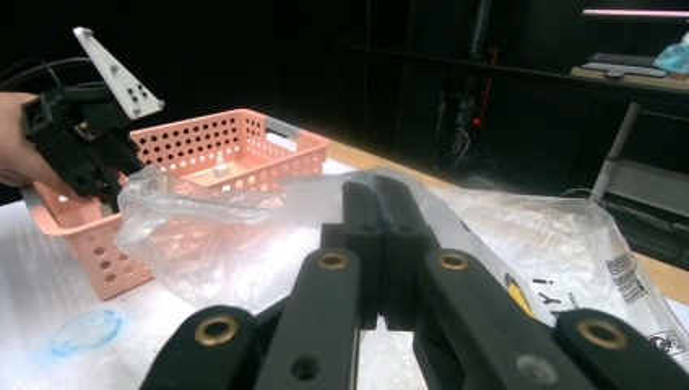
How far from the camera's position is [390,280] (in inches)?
3.25

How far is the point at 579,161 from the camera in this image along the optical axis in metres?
1.52

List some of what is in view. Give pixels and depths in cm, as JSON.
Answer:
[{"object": "crumpled bag", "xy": [551, 236], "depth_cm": 29.9}]

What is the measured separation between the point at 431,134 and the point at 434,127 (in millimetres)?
39

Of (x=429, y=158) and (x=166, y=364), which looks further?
(x=429, y=158)

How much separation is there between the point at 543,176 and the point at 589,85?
971 mm

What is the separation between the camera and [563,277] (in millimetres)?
285

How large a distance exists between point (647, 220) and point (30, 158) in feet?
6.34

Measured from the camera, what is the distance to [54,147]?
0.905ft

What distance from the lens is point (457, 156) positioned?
2037 mm

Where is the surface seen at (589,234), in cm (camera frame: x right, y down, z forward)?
(19.8, 3.2, 28.4)

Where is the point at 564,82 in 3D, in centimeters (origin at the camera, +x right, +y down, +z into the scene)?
(56.6, -29.0, 90.0)

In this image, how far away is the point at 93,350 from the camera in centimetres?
27.2

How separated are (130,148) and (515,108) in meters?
1.89

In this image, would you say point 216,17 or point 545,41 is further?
point 545,41

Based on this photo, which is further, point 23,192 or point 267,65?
point 267,65

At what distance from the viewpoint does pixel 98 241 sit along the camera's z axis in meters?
0.29

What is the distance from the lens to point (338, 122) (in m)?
1.57
